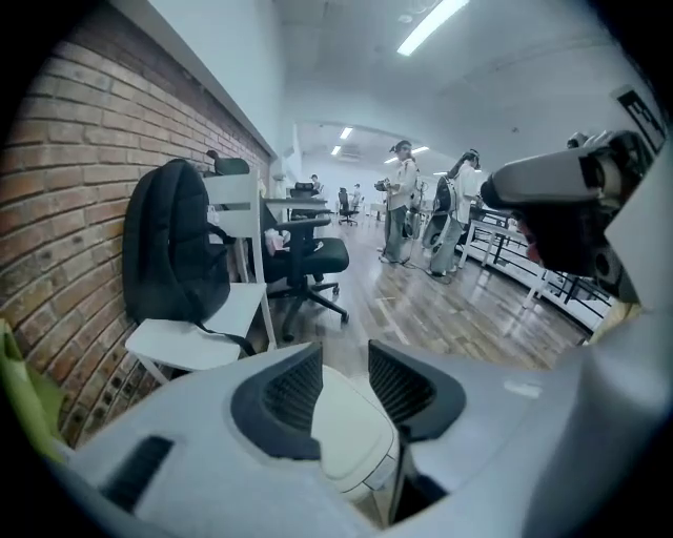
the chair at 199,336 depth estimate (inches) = 12
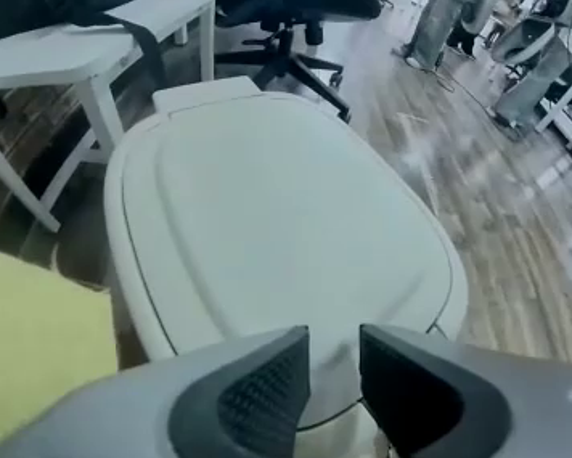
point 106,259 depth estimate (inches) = 20
